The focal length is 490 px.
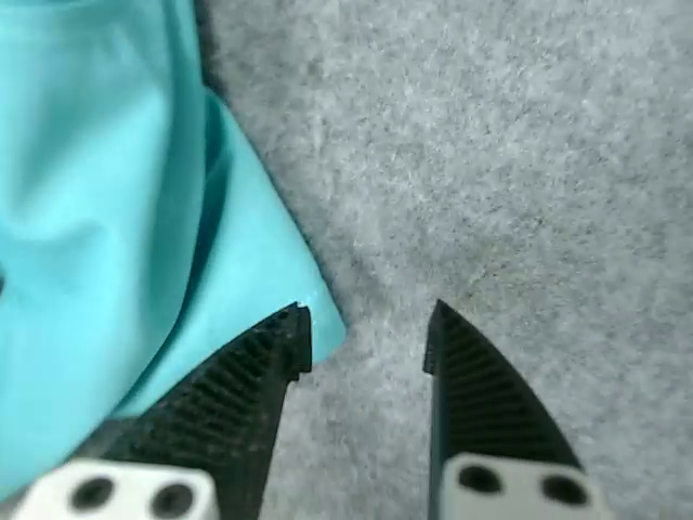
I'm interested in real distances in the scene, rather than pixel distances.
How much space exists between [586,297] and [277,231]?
99 mm

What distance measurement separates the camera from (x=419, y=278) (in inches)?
6.21

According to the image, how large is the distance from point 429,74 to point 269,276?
7.8 cm

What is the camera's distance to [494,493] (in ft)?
0.247

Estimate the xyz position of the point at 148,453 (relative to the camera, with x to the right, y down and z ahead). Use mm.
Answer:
(-32, 33, 82)

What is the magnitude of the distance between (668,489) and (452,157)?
0.140 m

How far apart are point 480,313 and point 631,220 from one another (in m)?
0.053

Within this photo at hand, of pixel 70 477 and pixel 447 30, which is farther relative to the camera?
pixel 447 30

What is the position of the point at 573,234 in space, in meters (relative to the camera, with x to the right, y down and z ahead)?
(0.071, -0.006, 0.151)

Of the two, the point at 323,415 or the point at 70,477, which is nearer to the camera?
the point at 70,477

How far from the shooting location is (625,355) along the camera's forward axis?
0.159 meters

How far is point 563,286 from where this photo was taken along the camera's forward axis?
155mm

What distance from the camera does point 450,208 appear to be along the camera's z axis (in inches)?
5.95

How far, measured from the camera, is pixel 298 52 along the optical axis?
143mm

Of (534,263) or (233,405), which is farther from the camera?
(534,263)

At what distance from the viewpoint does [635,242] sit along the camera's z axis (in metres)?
0.150

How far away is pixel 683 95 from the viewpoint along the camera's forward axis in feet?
0.455
